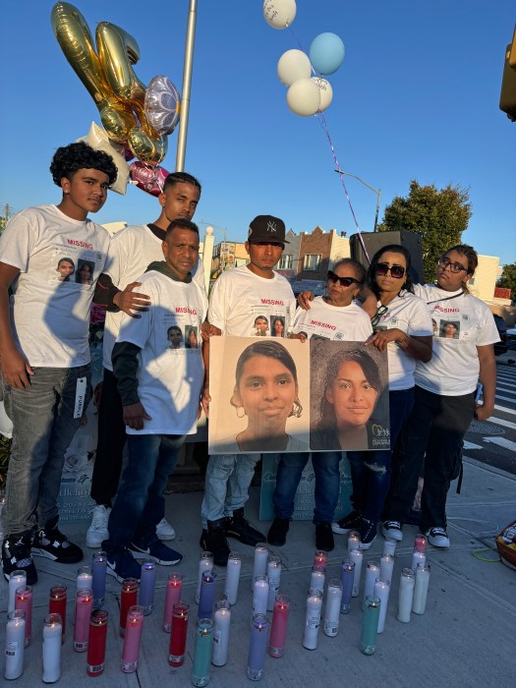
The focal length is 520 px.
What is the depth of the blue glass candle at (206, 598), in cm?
268.6
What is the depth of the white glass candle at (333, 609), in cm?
272.3
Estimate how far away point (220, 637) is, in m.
2.381
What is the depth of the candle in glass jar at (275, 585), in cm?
294.3
